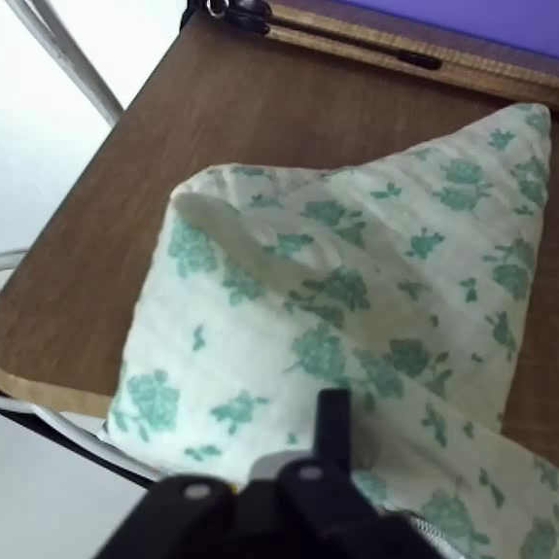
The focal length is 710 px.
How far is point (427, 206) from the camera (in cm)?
22.8
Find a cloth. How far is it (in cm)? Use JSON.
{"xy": [308, 331], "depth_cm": 16.5}
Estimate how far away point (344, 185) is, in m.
0.229
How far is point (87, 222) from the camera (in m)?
0.228
